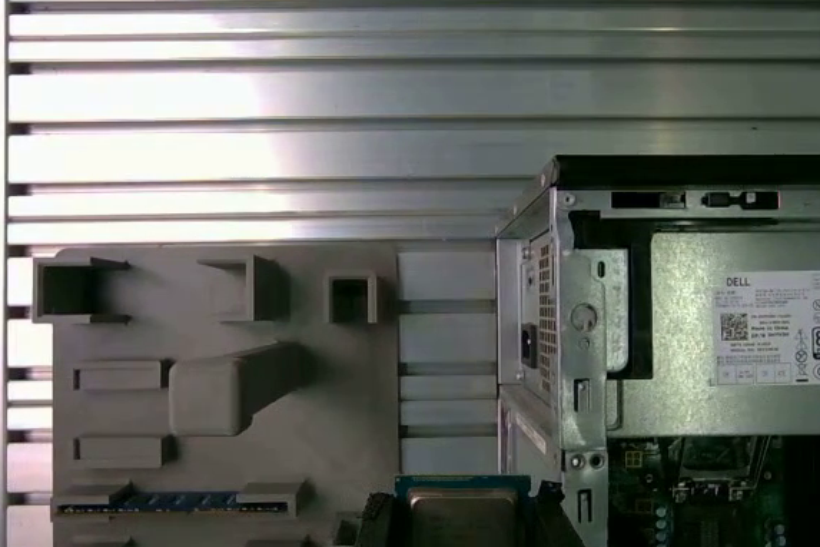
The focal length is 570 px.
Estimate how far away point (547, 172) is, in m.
0.207
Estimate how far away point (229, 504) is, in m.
0.338
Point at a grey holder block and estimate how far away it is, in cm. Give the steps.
Location: (216, 391)
Opposite edges: (229, 353), (243, 429)
Span in the image = sqrt((243 - 229)**2 + (429 - 353)**2) = 77 px
Physical span ~ 3.1 cm
Depth = focal length * physical span / span in the image = 570 * 3.1 / 77 = 22.9 cm
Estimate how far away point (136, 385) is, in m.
0.349
